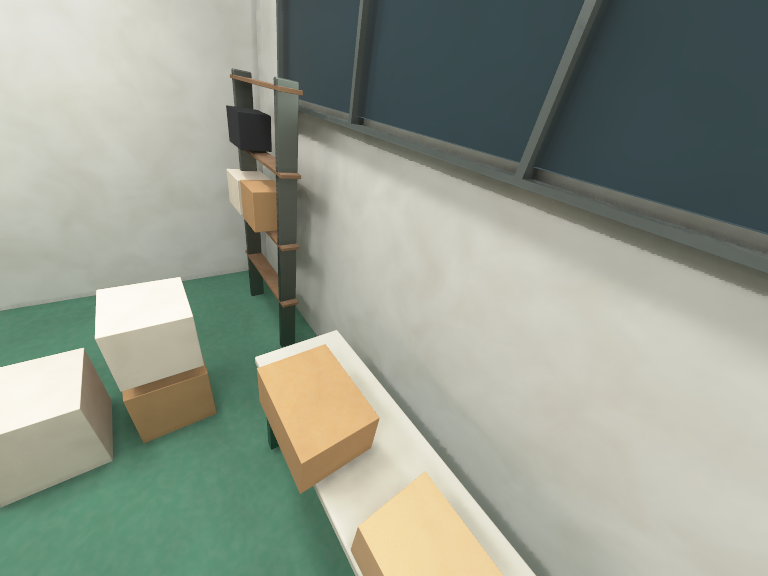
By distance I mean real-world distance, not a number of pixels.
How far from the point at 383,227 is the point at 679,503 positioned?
152.3 cm

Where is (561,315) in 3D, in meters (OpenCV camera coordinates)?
(0.603, 0.093, 0.983)

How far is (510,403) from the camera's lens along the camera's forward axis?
1.218 meters

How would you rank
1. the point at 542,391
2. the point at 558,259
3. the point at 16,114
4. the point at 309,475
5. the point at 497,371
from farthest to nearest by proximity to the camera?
the point at 16,114 → the point at 497,371 → the point at 542,391 → the point at 309,475 → the point at 558,259

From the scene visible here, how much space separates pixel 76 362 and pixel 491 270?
7.303ft

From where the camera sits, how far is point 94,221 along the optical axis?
245.6cm

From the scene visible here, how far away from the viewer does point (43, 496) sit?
1.488 meters

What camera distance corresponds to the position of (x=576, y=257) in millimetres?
911

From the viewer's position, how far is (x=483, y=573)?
804 mm

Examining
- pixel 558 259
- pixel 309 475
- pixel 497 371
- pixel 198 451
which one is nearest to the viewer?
pixel 558 259

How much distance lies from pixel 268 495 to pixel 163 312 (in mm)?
1180

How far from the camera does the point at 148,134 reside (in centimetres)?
237.5

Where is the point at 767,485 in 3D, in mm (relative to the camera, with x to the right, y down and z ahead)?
(919, 473, 693)

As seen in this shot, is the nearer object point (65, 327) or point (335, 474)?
point (335, 474)

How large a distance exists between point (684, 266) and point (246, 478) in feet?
7.209

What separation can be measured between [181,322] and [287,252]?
2.746ft

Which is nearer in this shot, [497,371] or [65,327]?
[497,371]

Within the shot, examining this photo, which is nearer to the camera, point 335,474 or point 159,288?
point 335,474

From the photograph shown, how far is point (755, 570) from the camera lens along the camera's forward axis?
74.0 cm

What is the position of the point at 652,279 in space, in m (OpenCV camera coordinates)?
(0.723, -0.023, 0.779)

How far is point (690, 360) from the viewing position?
0.753 m

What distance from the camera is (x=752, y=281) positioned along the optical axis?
0.646m

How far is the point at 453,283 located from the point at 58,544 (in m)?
2.216
